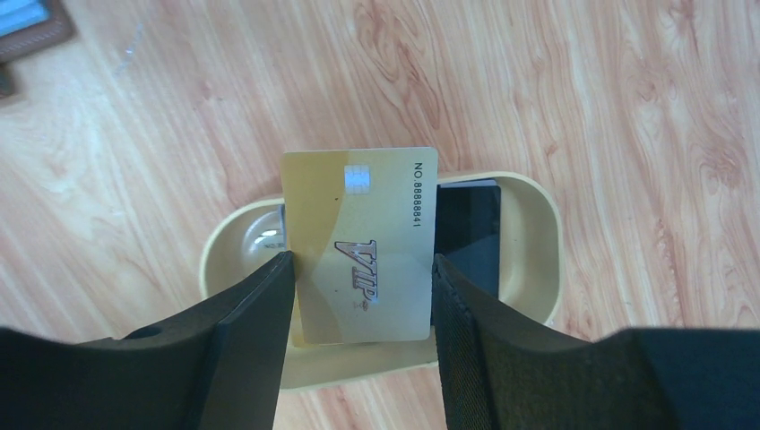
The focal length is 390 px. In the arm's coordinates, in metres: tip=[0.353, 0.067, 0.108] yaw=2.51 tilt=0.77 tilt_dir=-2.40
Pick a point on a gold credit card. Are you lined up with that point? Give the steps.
Gold credit card: pixel (357, 192)
Spot straight below the gripper: (361, 263)
Offset right in the image ≈ -0.003 m
Offset up in the image ≈ 0.028 m
Image right, in the arm's axes = (cos(yaw), sin(yaw)) = (cos(2.51), sin(2.51)) = (-0.807, 0.590)
Image up, in the arm's axes = (-sin(yaw), cos(yaw)) = (-0.590, -0.807)
Move = offset right * image right + offset up * image up = -0.003 * (-0.807, 0.590) + 0.028 * (-0.590, -0.807) = (-0.014, -0.024) m
Target = tip + move = (0.353, 0.067) + (-0.014, -0.024) = (0.339, 0.043) m
Length of the move = sqrt((-0.014)^2 + (-0.024)^2) = 0.028 m
Lined up (within 0.02 m)? 0.028 >= 0.02, so no
